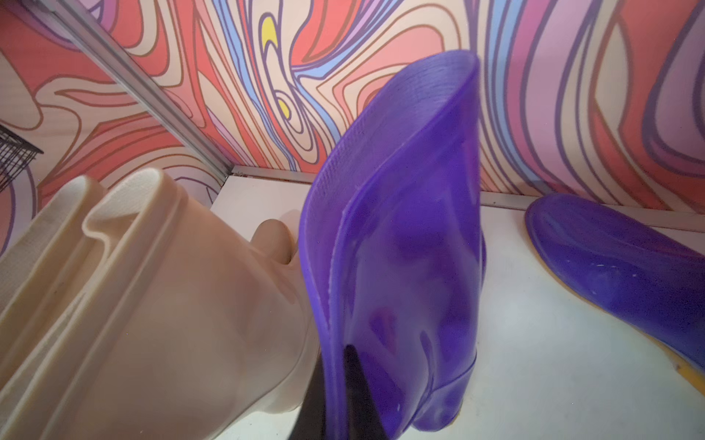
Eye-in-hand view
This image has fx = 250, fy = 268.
Question: Does the camera see the point at (235, 409) at a greater distance than the point at (534, 104)? (yes/no)
Answer: no

Question: Distance of the point at (524, 360) from the lens in centimeters?
Answer: 26

Question: Can you tell how far the point at (91, 364) is from the camera in centimeters?
Answer: 11

Question: Estimate depth: the point at (121, 421). I need it in centimeters.
Answer: 13

Question: which of the point at (48, 265) and the point at (51, 340) does the camera see from farther away
Answer: point at (48, 265)

